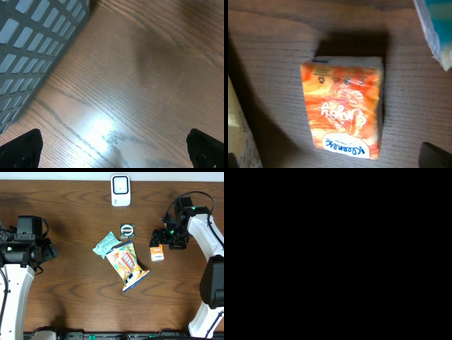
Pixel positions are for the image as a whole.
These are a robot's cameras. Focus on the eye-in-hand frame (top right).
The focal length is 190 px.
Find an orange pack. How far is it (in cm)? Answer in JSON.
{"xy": [342, 106], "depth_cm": 12.5}
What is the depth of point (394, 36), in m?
0.125
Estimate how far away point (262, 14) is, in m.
0.146
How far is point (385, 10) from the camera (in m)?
0.120
